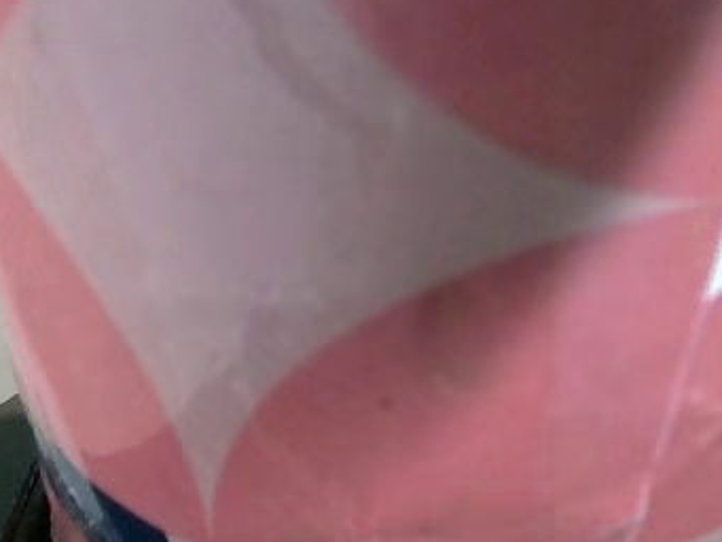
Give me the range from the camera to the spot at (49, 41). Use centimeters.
5.2 centimeters.

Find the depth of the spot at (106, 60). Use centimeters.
5.1 centimeters.

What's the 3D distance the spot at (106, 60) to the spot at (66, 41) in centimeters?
0.3 centimeters.

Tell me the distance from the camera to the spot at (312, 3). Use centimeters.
4.8 centimeters.

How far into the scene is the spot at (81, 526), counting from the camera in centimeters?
6.1 centimeters.

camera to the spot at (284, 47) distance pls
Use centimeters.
4.9 centimeters.

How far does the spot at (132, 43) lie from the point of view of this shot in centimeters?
5.0 centimeters.

